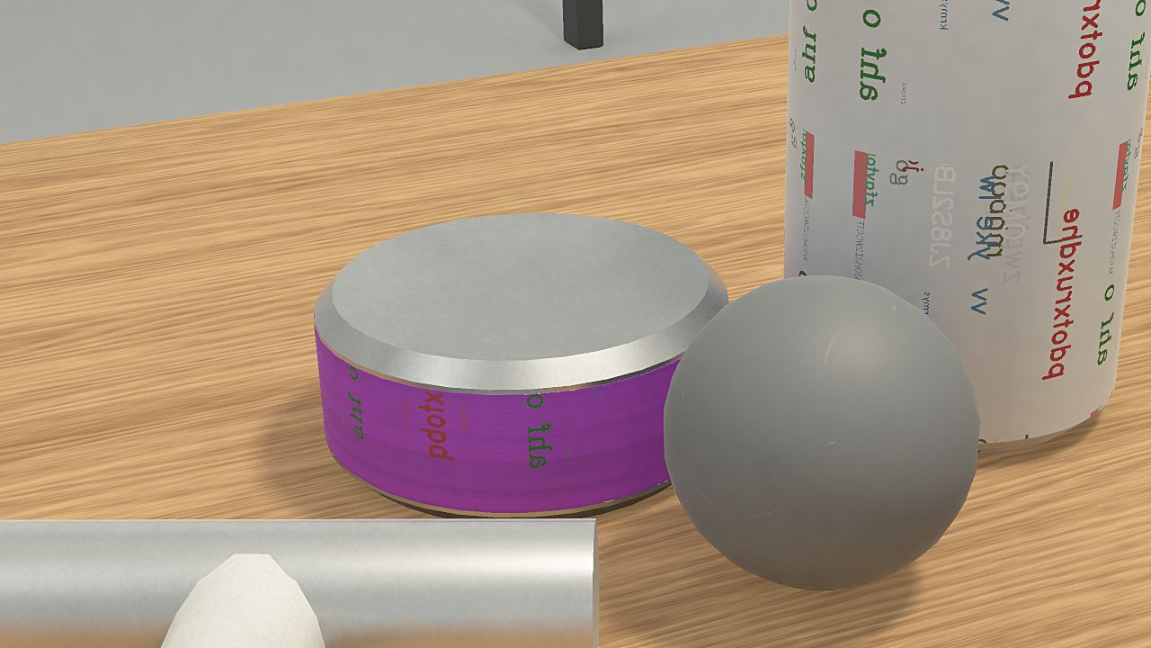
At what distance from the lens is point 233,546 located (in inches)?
10.87

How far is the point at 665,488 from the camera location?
0.339 meters

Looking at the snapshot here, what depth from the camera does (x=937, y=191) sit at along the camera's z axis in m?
0.322

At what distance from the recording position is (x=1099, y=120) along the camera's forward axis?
0.320m

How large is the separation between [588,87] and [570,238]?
235 mm

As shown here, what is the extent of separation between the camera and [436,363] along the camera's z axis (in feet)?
1.043

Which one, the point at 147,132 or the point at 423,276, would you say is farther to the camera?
the point at 147,132

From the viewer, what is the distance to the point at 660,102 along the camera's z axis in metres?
0.578

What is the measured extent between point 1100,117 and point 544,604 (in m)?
0.141

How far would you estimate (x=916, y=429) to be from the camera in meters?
0.278

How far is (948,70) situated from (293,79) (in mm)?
2556

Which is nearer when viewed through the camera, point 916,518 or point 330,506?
point 916,518

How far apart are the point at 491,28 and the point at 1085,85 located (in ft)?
9.153

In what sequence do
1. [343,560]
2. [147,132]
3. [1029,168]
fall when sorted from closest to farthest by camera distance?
1. [343,560]
2. [1029,168]
3. [147,132]

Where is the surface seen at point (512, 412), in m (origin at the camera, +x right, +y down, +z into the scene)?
(-0.012, 0.016, 0.315)

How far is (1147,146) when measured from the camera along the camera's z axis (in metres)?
0.523

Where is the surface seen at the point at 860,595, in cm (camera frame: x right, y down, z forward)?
(5.1, 4.8, 30.5)
